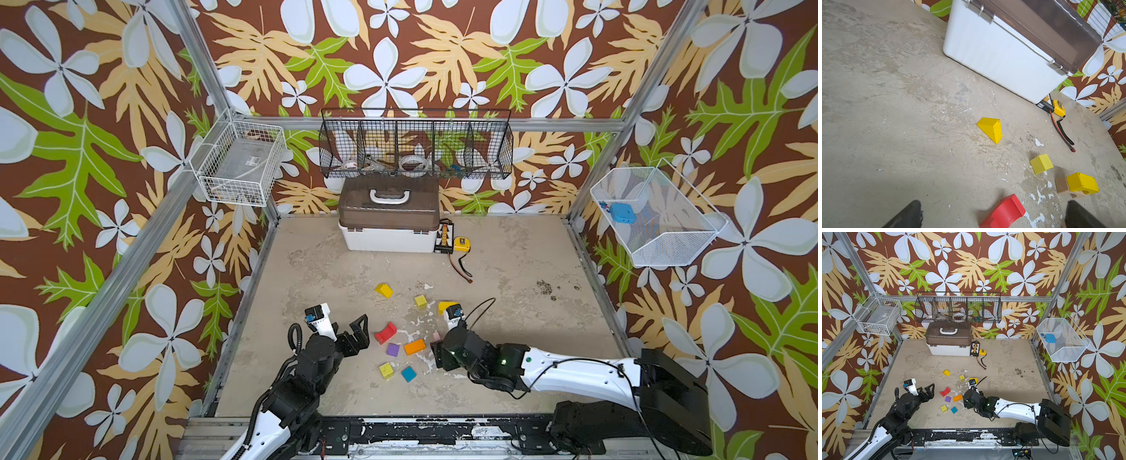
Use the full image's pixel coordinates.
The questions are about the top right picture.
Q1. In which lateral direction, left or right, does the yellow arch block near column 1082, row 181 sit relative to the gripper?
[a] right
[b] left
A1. [a] right

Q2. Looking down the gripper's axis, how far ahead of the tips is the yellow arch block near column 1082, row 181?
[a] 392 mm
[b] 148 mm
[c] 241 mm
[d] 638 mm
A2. [b] 148 mm

